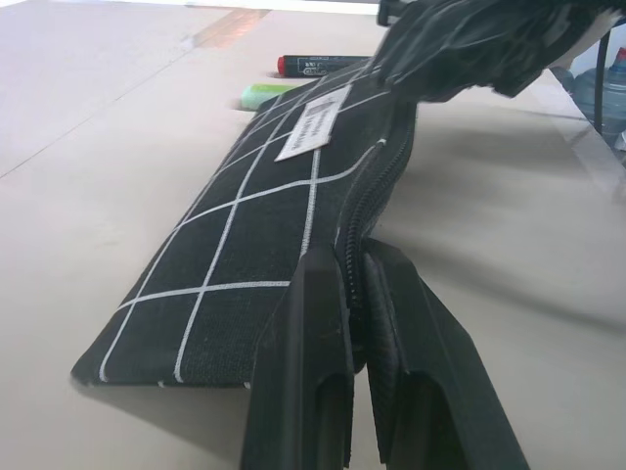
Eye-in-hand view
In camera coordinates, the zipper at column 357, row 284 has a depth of 0.079 meters.
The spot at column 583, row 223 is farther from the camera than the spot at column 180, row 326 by 0.085 meters.
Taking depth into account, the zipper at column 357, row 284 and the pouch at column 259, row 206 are 0.076 meters apart.
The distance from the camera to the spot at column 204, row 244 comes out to 0.150 meters.
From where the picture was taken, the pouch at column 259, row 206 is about 0.146 meters away.
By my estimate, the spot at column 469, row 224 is 0.215 meters from the camera.
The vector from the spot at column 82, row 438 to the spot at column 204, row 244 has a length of 0.080 meters.
